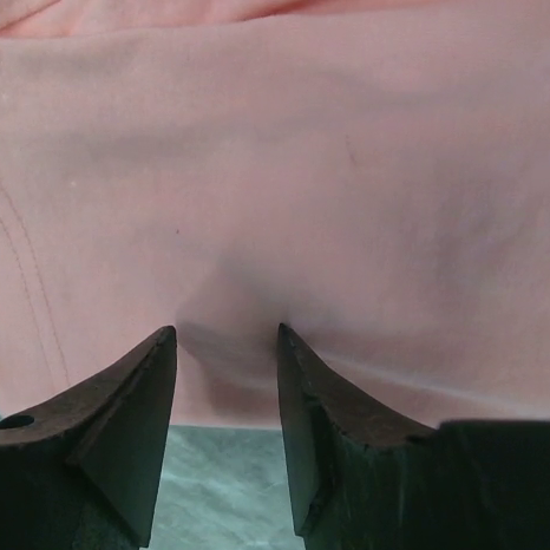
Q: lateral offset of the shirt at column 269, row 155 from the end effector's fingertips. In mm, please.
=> 12 to the right
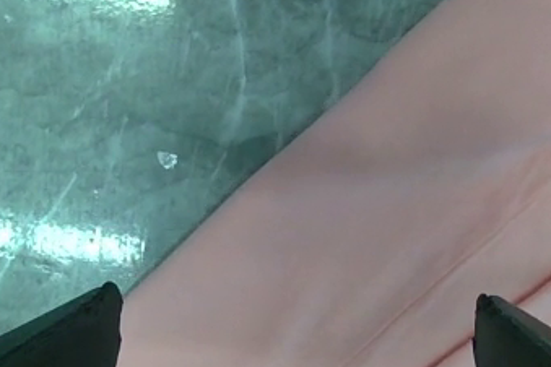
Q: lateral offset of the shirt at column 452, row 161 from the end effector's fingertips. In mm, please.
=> 57 to the right
